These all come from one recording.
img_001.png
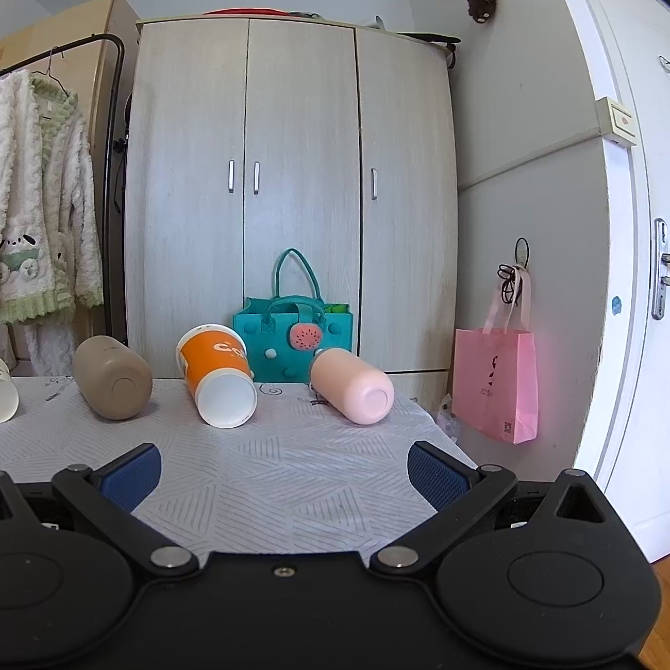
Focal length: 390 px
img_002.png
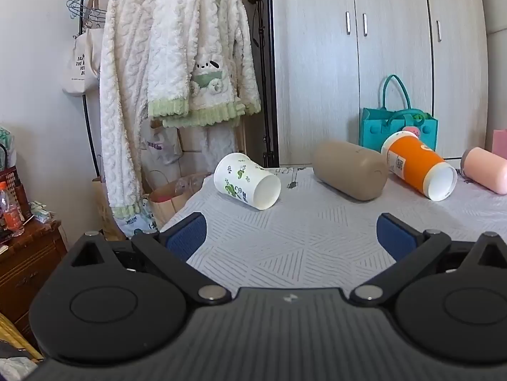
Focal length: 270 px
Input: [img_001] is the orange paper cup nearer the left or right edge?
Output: left
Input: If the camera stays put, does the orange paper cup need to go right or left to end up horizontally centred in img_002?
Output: left
